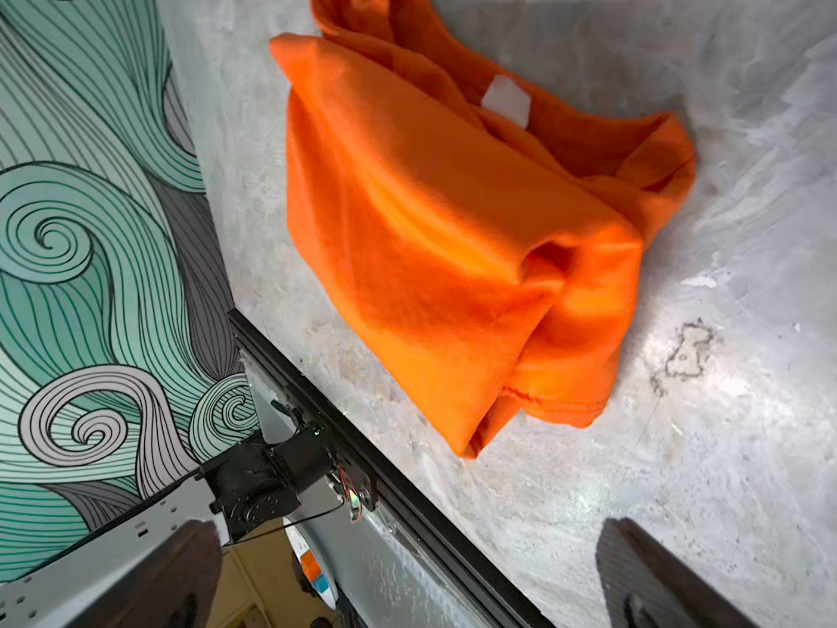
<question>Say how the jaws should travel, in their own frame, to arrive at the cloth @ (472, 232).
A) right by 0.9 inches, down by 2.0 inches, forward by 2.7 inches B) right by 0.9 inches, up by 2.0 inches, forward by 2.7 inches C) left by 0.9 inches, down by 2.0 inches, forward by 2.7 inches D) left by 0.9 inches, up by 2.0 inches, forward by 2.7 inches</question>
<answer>B</answer>
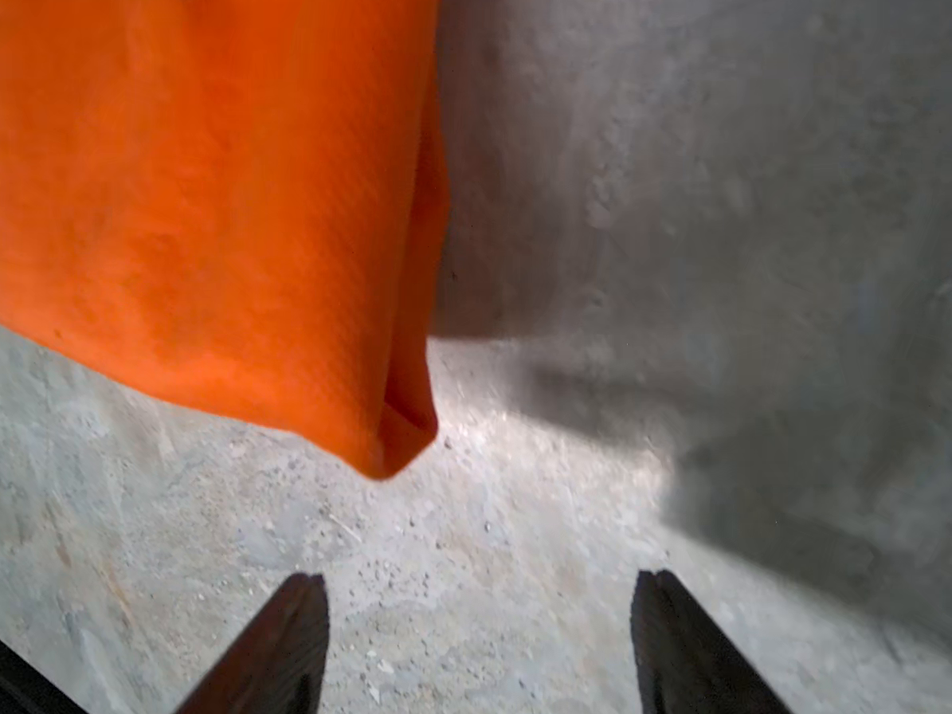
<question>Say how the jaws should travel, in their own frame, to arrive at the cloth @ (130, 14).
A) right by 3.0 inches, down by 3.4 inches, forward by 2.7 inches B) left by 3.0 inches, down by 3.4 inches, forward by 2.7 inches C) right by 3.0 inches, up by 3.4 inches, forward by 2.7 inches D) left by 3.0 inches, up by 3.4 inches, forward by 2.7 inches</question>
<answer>D</answer>
